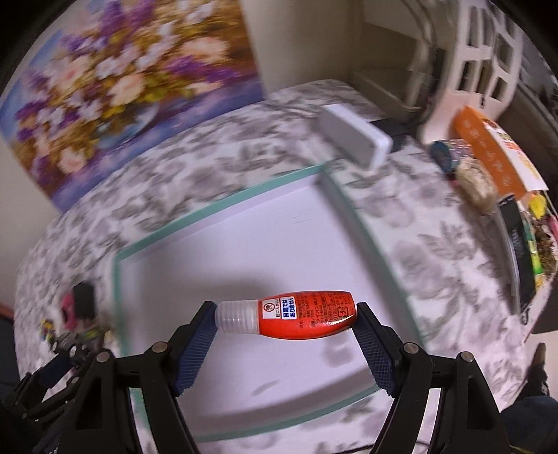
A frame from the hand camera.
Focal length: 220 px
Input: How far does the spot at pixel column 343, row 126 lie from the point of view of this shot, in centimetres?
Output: 25.1
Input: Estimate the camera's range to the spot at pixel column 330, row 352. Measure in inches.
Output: 7.1
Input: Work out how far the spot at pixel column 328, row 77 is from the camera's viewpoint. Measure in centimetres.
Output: 41.1
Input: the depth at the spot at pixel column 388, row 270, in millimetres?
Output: 182
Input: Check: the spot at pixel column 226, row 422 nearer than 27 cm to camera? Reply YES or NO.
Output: YES
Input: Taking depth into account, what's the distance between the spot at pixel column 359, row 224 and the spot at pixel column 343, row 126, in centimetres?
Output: 14.6
